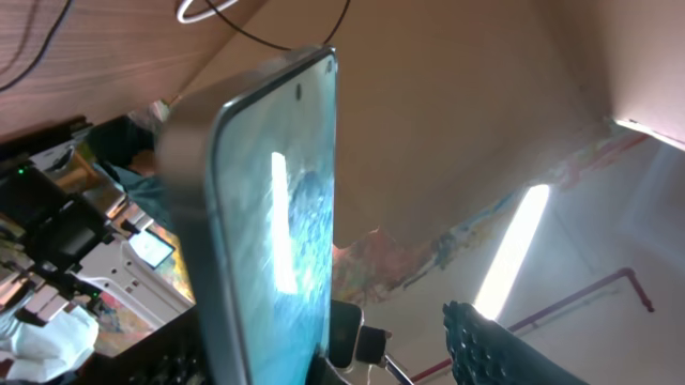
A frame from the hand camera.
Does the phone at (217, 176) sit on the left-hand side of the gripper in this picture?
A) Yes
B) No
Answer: A
